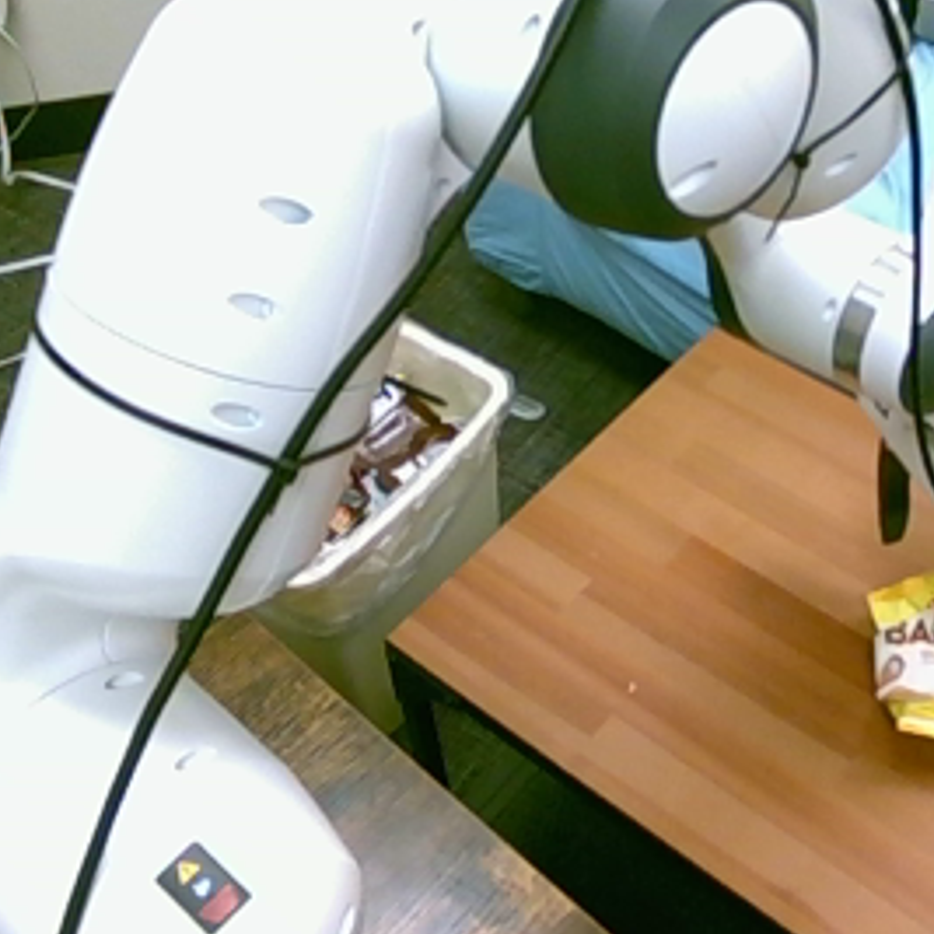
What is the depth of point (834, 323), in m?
0.786
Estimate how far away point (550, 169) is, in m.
0.434
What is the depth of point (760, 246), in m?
0.800
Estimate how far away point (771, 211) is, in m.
0.625
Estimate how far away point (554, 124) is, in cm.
41.8
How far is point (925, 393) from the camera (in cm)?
77.2
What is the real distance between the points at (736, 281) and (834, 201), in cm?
20.8
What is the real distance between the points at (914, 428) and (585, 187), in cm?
57.8
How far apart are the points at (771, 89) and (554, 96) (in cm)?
6.7
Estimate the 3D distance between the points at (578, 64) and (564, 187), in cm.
4.3
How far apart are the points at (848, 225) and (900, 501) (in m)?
0.293
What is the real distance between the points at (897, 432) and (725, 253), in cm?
26.2
